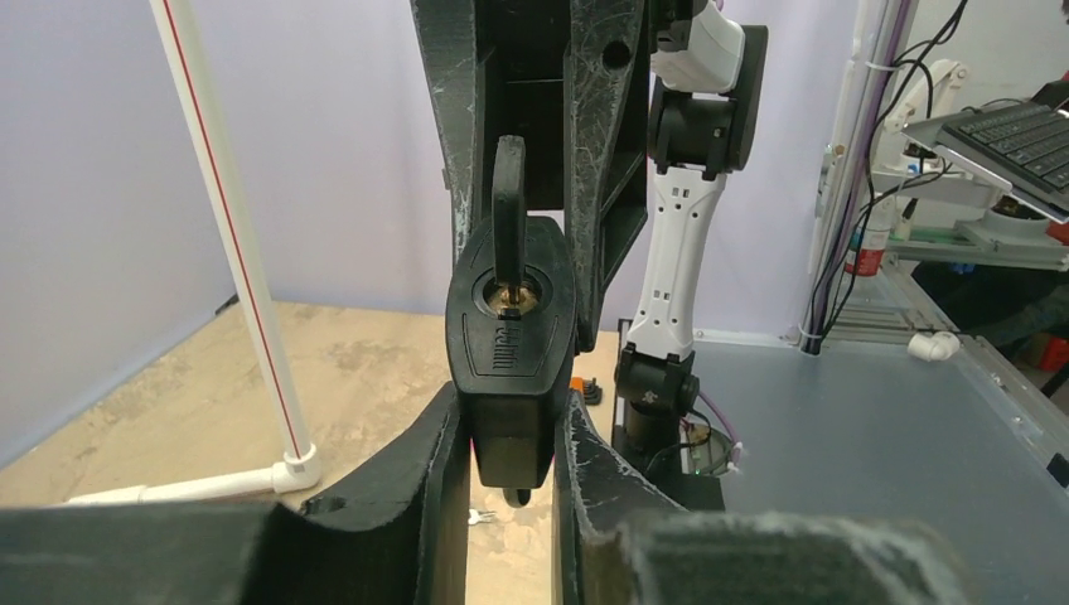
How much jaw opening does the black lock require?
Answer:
About 1.1 inches.
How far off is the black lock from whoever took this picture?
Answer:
About 4.5 inches.
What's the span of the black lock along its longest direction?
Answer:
About 2.7 inches.
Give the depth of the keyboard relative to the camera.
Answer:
About 23.3 inches.
